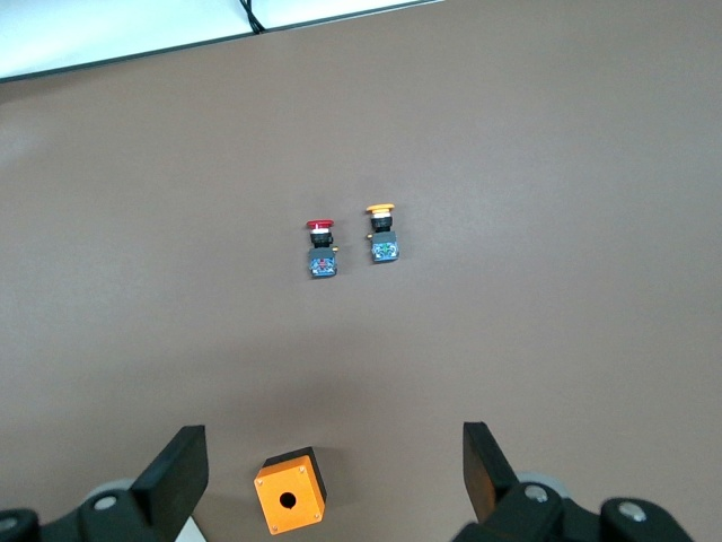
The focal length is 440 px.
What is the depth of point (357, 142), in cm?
61.6
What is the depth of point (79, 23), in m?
0.597
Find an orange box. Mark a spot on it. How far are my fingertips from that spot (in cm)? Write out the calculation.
Where the fingertips would meet: at (335, 431), depth ≈ 16.4 cm
Orange box: at (289, 482), depth ≈ 56.3 cm
Forward = object depth − fingertip depth = 56.3 − 16.4 = 39.9 cm
Right of the fingertips ≈ -8.6 cm
Down from the fingertips ≈ 21.2 cm
Total distance = √(forward² + right² + down²) = √(39.9² + (-8.6)² + 21.2²) = 46.0 cm
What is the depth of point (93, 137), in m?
0.629
